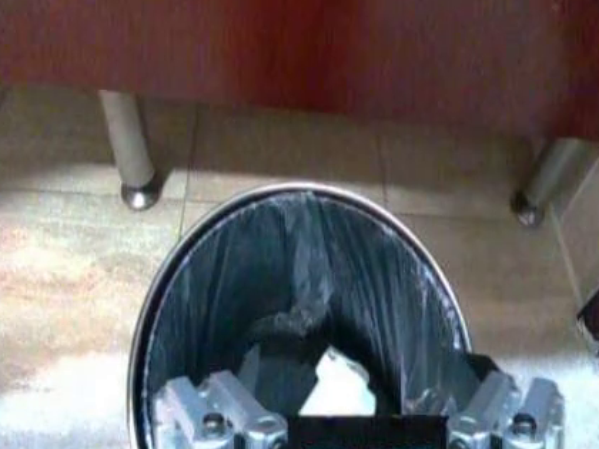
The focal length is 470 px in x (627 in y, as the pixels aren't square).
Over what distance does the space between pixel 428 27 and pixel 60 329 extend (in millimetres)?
506

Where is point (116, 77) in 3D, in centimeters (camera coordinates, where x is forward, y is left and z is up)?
(49.1, 18.9, 11.4)

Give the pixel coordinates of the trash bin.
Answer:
(207, 291)

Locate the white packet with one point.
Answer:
(335, 385)

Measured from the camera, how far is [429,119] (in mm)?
528

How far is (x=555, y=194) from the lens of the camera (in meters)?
0.716

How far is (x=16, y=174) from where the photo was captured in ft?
2.247

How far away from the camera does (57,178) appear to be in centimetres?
68.7

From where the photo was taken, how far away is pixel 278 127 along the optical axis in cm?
75.7

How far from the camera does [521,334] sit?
626mm

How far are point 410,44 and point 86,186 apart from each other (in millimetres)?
482

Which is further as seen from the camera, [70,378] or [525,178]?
[525,178]

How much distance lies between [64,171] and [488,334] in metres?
0.627

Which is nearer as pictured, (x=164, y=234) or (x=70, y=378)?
(x=70, y=378)

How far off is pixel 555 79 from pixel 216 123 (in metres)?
0.489

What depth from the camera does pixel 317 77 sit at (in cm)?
49.1

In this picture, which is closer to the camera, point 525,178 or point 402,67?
point 402,67

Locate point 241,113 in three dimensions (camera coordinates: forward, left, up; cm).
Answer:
(76.1, 9.3, 13.6)

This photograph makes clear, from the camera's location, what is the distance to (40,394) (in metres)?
0.553
